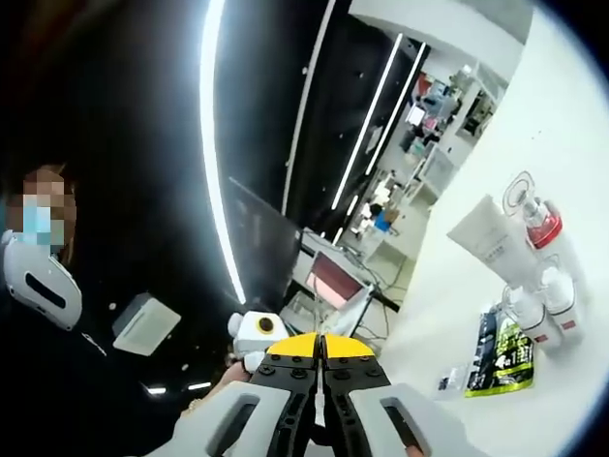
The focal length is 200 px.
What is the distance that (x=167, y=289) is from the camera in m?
2.380

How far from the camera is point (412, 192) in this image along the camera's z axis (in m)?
2.485

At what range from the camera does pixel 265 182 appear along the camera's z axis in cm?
323.2

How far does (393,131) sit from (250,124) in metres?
4.093

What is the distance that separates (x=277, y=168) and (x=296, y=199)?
112.6cm

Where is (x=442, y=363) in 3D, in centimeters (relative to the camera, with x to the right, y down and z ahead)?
(24.2, 23.7, 23.9)

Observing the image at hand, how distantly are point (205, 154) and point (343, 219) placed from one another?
422.0 centimetres

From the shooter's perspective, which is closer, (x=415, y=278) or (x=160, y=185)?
(x=415, y=278)

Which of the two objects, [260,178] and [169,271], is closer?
[169,271]

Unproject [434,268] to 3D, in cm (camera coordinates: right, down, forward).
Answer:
(42.7, 12.9, 56.9)

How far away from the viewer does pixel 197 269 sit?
9.107ft

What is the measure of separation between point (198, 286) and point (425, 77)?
22.375 feet

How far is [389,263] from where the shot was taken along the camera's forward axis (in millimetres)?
3456

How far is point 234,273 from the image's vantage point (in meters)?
3.373

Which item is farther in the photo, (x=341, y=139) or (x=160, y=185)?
(x=341, y=139)

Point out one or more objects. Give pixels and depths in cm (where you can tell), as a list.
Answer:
- white tube (488, 239): 12.0 cm
- red-capped bottle (542, 228)
- green sachet (502, 355)

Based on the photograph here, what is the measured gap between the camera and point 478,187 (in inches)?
19.77

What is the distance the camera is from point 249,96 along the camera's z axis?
192.2cm
